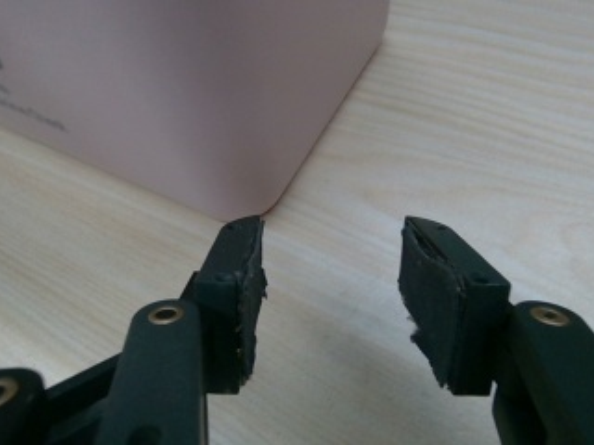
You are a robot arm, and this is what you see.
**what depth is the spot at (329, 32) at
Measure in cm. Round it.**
Maybe 14 centimeters.

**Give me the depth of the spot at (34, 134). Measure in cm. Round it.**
18 centimeters, roughly.

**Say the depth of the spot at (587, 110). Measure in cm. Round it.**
It's about 18 centimeters away.

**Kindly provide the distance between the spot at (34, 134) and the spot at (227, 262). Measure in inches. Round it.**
The distance is about 6 inches.

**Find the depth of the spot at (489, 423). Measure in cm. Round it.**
Around 12 centimeters.

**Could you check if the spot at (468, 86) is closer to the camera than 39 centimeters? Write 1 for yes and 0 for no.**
1

